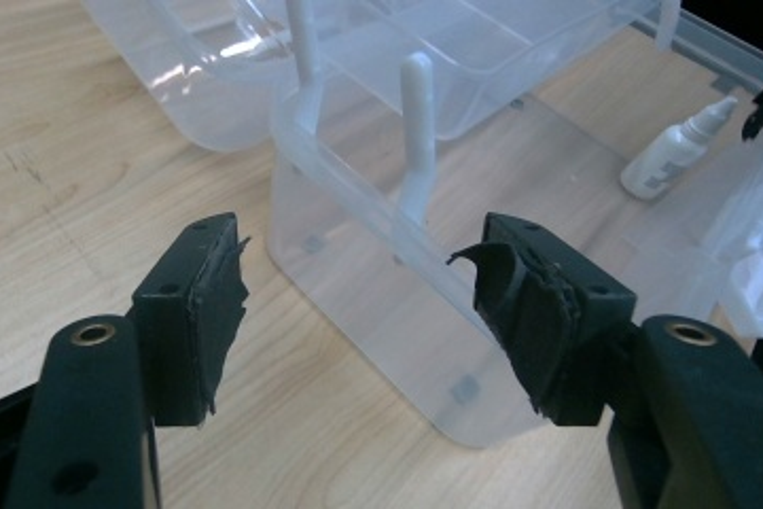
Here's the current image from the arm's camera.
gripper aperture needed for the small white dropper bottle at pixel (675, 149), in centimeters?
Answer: 2.9 centimeters
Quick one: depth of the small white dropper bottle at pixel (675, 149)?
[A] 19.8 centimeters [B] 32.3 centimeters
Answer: B
